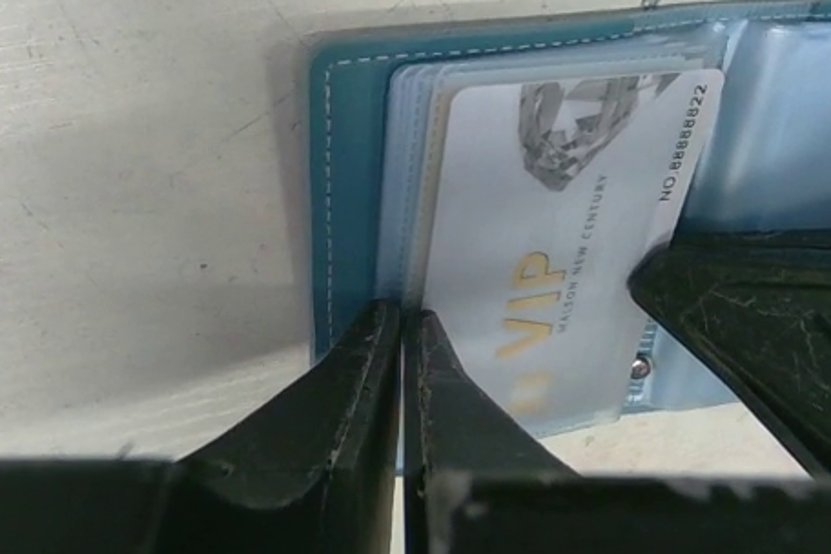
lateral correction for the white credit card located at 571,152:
right
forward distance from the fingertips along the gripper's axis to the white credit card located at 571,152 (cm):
2.1
